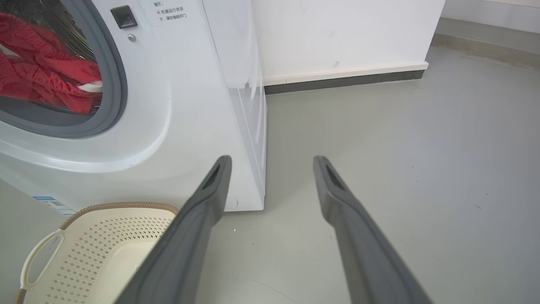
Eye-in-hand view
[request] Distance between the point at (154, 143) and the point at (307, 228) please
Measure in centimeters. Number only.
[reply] 39.8
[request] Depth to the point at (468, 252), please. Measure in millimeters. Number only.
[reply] 432
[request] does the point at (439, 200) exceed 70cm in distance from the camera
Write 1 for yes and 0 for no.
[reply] 0
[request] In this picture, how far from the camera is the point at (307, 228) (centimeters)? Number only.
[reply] 52.2
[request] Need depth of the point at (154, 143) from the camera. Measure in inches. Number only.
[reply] 14.6
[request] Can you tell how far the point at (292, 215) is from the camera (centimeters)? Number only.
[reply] 54.9
